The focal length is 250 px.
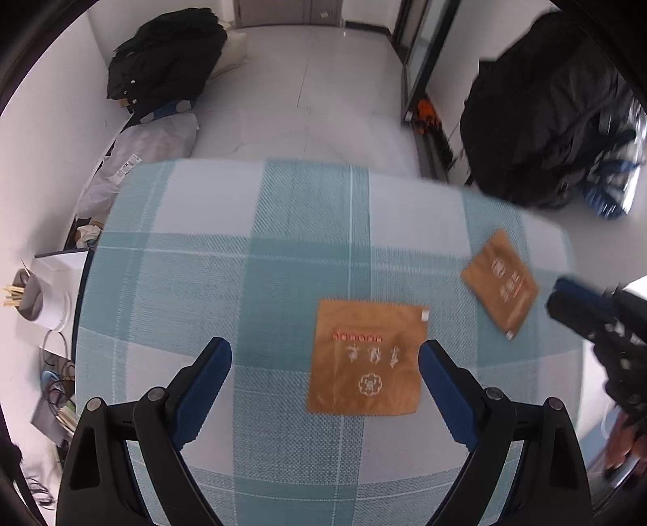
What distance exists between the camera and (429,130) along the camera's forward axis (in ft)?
2.447

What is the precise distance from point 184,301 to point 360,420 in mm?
123

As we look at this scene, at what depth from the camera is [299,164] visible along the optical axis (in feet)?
0.538

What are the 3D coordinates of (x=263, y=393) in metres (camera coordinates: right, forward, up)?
(-0.032, 0.122, -0.063)

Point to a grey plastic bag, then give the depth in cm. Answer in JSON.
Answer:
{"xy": [150, 150], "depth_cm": 52.9}

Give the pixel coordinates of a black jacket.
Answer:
(166, 53)

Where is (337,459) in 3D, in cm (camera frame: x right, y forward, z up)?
(0.8, 11.4, -10.4)

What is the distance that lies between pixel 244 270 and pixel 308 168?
3.27 inches

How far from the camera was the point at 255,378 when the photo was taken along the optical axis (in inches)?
4.89

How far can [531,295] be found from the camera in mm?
149

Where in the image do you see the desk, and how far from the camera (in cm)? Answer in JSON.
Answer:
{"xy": [283, 251], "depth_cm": 14.6}

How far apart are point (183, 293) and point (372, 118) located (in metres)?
0.946

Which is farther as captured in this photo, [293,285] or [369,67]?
[369,67]

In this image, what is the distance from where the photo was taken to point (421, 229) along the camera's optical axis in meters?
0.157

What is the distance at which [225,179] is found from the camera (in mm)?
157

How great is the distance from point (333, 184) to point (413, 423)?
0.529 feet

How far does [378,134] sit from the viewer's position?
0.768 meters

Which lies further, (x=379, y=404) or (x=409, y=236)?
(x=409, y=236)

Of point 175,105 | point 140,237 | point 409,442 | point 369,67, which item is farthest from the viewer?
point 369,67

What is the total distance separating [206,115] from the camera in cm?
75.2
